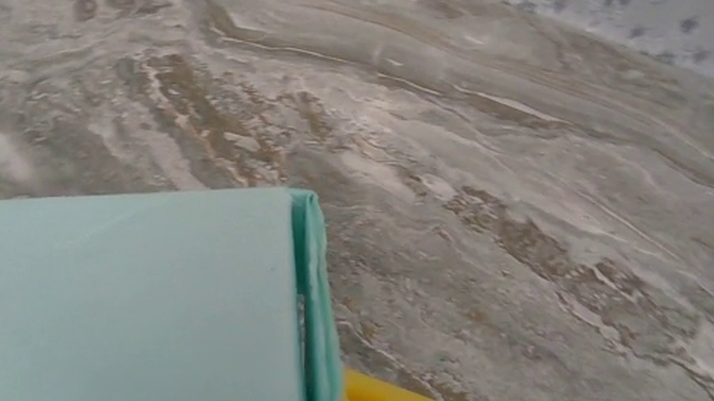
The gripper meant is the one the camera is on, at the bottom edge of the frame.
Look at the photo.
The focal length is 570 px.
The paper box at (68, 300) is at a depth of 2.2 inches.
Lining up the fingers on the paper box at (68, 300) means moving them 0.9 inches to the left and 1.5 inches up.
